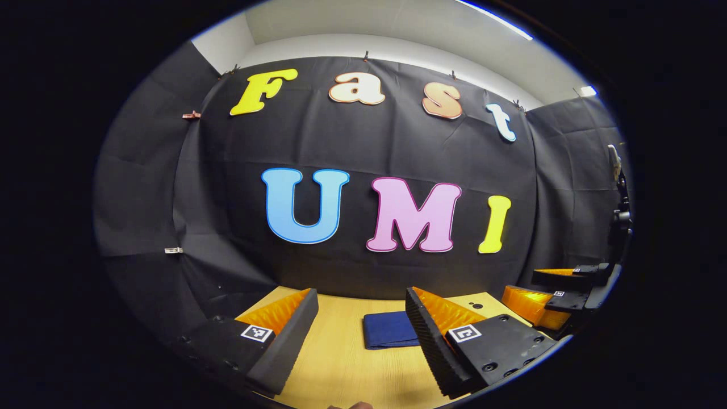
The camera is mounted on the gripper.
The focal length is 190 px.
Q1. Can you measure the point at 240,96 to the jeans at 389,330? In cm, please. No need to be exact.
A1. around 135cm

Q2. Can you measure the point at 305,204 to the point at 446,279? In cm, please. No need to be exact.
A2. around 70cm

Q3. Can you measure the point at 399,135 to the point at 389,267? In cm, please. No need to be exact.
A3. around 58cm

